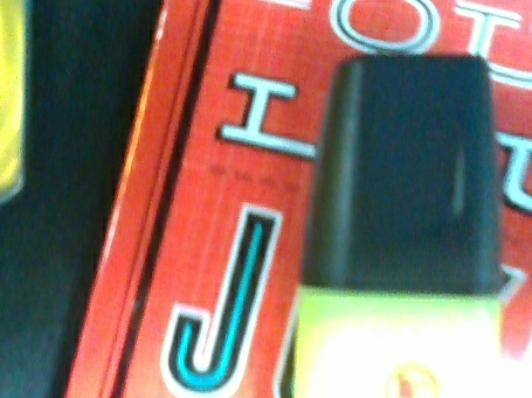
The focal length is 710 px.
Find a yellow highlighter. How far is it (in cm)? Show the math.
Pixel: (398, 347)
Edges: (301, 284), (498, 287)
Apparent size = sqrt((498 - 301)^2 + (287 - 284)^2) = 197 px
Real size: about 2.5 cm
Depth = focal length * real size / apparent size = 710 * 2.5 / 197 = 9.0 cm
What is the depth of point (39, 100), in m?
0.118
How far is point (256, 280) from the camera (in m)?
0.107
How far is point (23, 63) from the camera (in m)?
0.115
